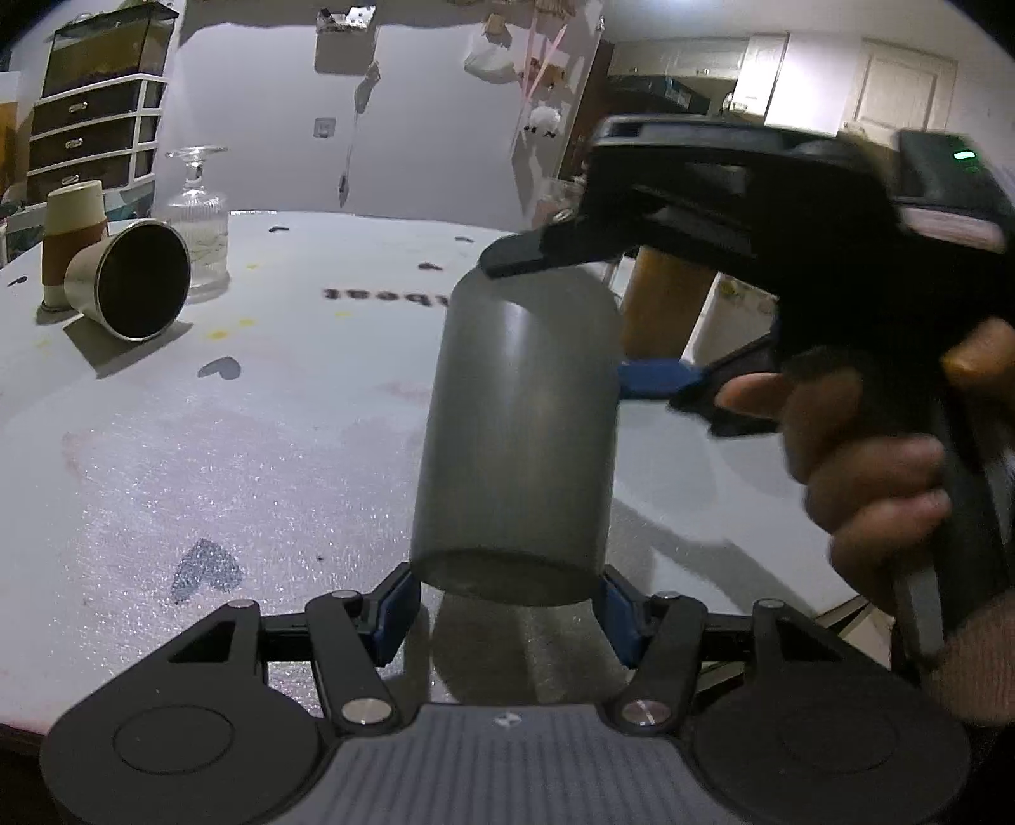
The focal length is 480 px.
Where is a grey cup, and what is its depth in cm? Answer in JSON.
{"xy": [517, 438], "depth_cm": 12.4}
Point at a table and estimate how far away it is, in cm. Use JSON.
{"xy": [222, 457], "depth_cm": 19.1}
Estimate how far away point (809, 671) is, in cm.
6.1
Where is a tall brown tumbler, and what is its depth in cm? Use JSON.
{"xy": [660, 311], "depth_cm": 36.4}
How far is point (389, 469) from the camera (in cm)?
21.4
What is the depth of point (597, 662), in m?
0.161
